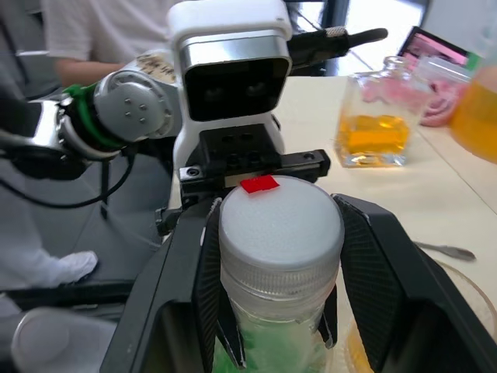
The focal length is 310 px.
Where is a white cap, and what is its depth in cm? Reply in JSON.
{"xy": [282, 232], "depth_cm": 8.4}
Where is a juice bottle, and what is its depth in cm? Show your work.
Position in the image: (385, 101)
Endpoints: (371, 166), (397, 57)
Apparent span = √((397 − 371)² + (166 − 57)²) = 112 px
Real span ≈ 14.2 cm
Distance from the camera = focal length × real span / apparent span = 310 × 14.2 / 112 = 39.3 cm
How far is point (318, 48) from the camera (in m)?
0.134
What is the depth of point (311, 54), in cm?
13.5
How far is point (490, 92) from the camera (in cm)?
42.1
